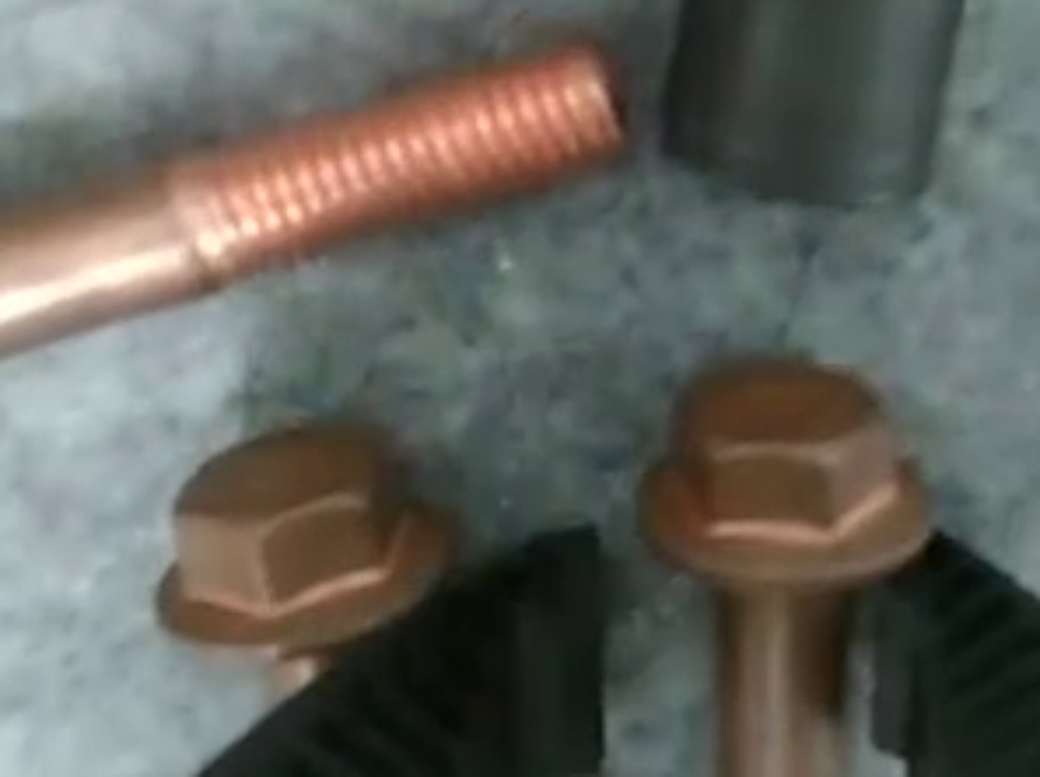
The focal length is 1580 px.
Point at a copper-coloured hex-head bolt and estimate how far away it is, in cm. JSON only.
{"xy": [302, 533], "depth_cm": 10.5}
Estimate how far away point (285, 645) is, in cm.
10.5
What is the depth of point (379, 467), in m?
0.109
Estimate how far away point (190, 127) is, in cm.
11.1
